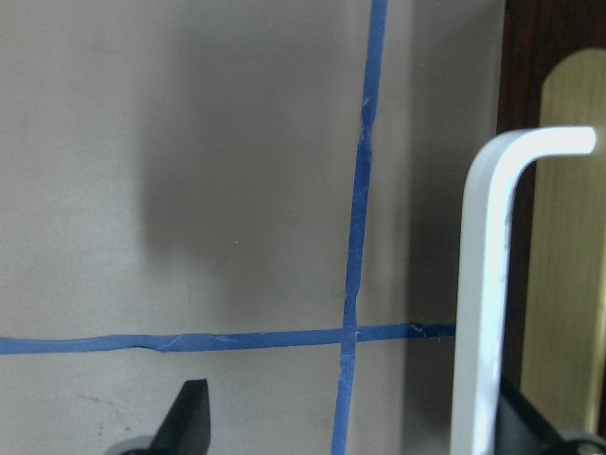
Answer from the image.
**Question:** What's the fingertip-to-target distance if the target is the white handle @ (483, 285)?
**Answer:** Looks like 0.062 m.

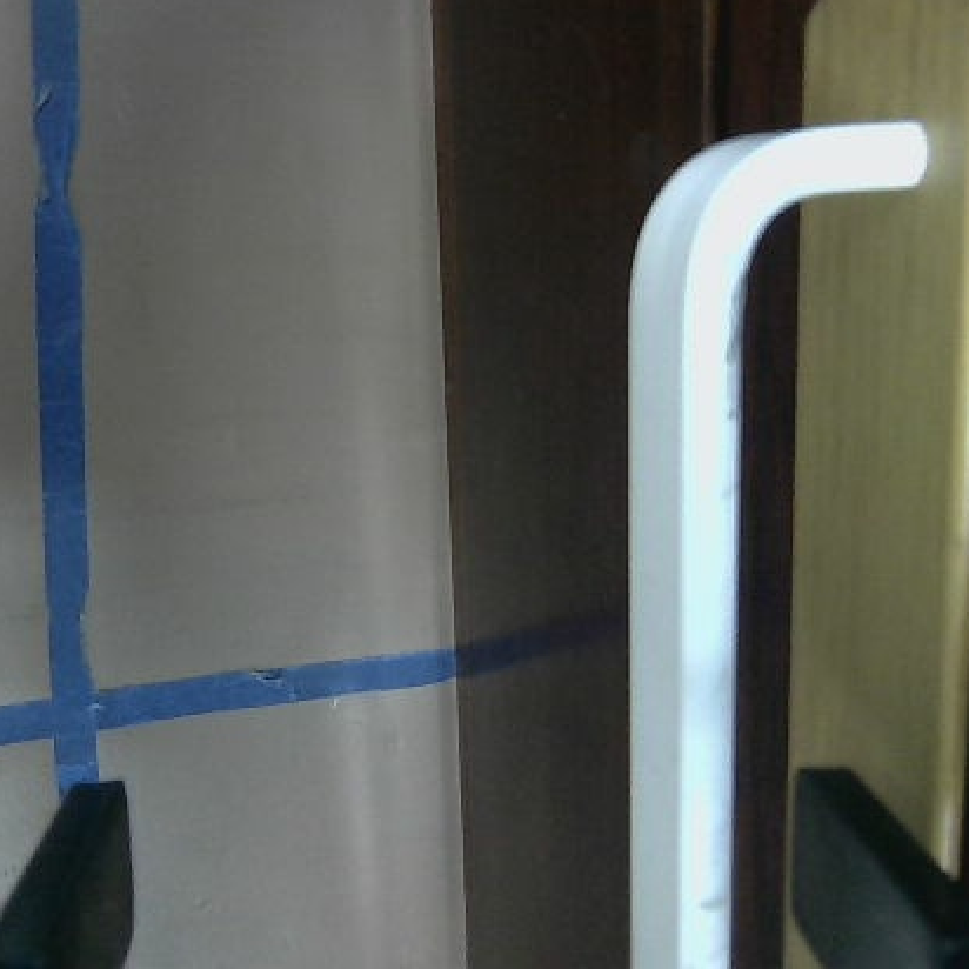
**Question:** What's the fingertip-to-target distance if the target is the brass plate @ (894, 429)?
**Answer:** Looks like 0.080 m.

